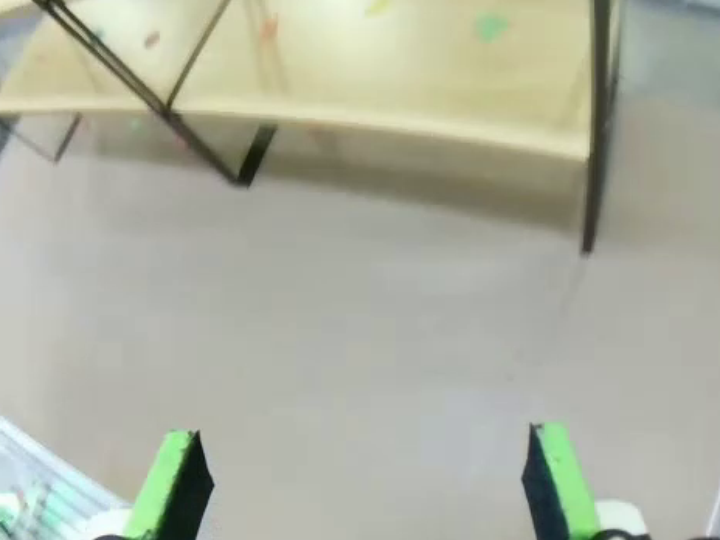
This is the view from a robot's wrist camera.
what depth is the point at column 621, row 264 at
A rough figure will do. roughly 0.49 m
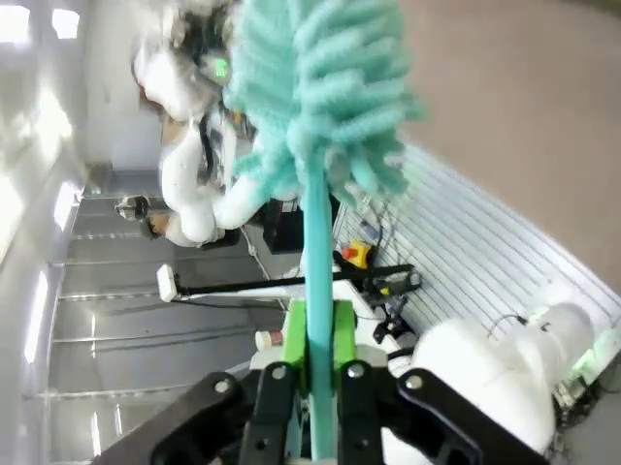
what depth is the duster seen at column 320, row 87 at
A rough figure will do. roughly 0.13 m
